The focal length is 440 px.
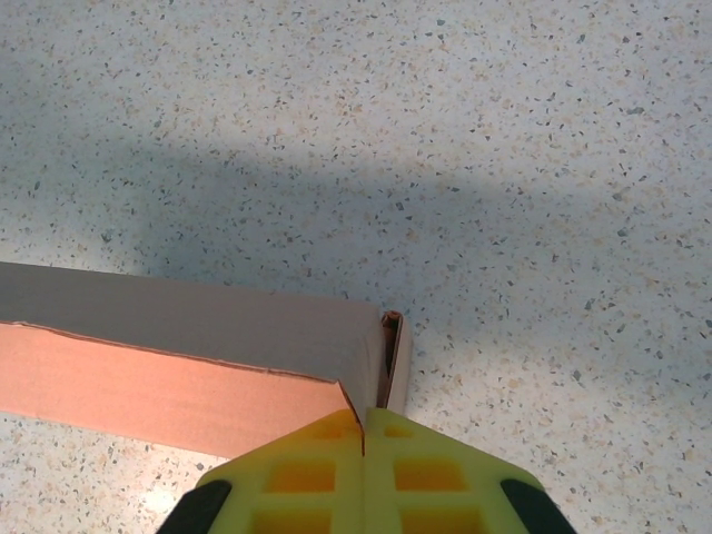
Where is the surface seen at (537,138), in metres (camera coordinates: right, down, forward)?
(0.088, -0.065, 0.212)

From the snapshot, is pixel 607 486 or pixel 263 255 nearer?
pixel 607 486

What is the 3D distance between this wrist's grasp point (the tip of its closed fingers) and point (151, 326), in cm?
5.7

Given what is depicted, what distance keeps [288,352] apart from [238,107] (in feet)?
0.649

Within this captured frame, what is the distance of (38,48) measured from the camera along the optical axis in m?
0.285

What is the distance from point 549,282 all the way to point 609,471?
0.083 metres

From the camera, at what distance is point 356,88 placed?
0.774 feet

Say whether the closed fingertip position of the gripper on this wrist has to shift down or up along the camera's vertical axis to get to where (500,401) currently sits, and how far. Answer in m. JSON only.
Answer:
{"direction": "down", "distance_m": 0.023}

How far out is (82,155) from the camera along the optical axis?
0.860ft

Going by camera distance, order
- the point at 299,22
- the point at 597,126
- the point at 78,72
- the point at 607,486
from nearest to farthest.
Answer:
the point at 607,486
the point at 597,126
the point at 299,22
the point at 78,72

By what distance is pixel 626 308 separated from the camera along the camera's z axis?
19.0 centimetres

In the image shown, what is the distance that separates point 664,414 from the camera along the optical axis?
0.591 ft

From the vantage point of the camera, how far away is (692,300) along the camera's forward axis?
18.6cm

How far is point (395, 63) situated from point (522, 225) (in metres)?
0.111

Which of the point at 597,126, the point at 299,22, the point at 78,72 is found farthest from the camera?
the point at 78,72

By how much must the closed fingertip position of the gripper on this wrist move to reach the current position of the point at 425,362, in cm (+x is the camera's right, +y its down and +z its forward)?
(3.0, 0.7, 10.9)

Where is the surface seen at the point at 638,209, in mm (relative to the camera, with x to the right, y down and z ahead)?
(128, -28, 197)

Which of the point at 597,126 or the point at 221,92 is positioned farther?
the point at 221,92

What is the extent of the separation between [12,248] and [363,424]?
10.84 inches

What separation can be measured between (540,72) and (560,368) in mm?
146

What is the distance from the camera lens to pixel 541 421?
0.618ft

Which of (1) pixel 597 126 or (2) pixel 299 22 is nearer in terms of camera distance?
(1) pixel 597 126

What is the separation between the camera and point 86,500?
220 mm

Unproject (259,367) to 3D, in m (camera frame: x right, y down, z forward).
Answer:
(-0.019, 0.019, 0.086)

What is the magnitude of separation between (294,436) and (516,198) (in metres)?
0.170

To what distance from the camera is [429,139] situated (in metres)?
0.222

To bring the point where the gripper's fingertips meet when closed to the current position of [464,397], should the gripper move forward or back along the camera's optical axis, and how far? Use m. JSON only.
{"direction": "forward", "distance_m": 0.103}
